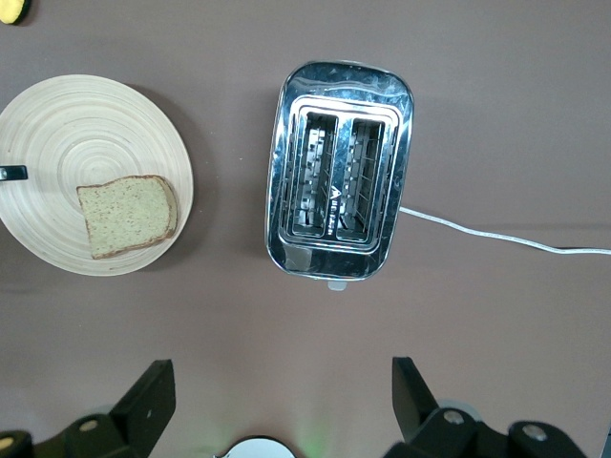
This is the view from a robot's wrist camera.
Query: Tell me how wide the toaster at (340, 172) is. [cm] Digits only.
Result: 15.6
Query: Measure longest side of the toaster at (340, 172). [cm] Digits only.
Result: 24.7
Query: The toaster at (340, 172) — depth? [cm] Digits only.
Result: 42.1
